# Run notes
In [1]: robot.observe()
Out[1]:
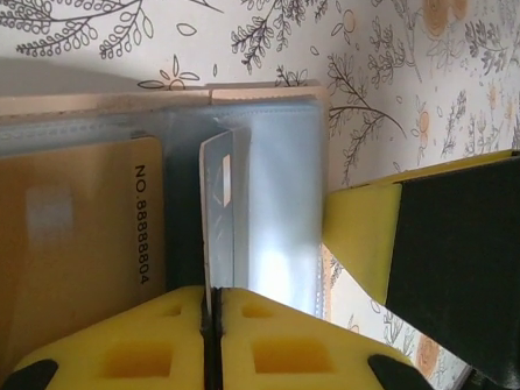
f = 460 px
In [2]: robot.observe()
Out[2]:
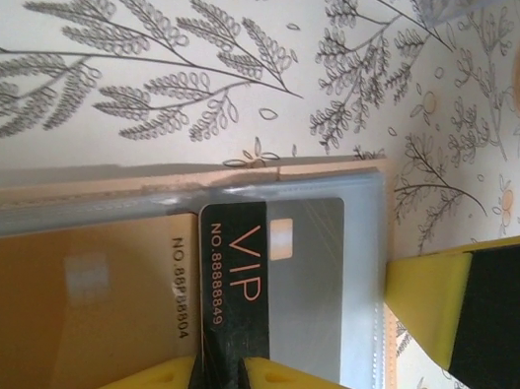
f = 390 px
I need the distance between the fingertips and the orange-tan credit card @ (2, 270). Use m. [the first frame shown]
0.04
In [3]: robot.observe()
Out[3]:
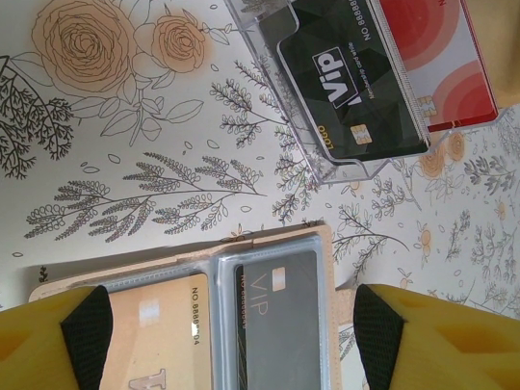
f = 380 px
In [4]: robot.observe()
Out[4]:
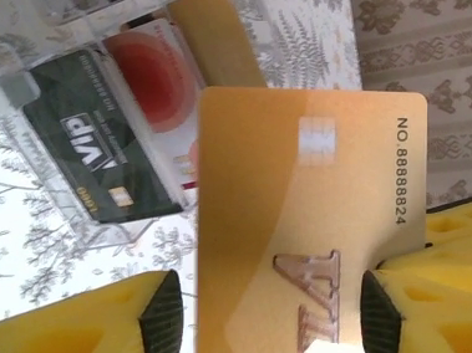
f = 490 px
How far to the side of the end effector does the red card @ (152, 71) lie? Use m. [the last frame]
left: 0.05
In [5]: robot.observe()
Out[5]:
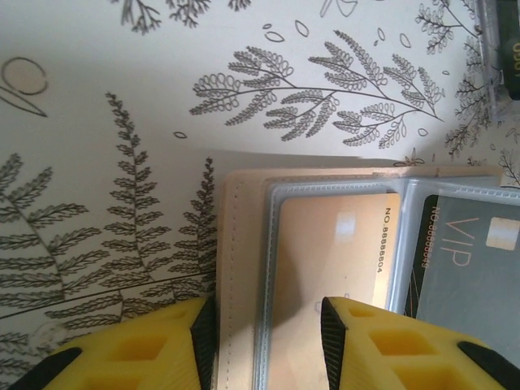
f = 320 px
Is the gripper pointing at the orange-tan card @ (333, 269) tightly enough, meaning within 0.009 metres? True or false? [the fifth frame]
False
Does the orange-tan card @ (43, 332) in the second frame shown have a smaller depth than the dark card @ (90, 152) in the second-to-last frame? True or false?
True
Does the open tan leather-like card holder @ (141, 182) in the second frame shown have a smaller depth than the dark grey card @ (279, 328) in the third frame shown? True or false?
True
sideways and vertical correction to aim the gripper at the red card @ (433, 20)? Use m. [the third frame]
right: 0.09, up: 0.06
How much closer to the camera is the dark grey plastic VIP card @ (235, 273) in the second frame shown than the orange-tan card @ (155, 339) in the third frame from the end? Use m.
0.05
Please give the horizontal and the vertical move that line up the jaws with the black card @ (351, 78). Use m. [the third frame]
right: 0.06, up: 0.03
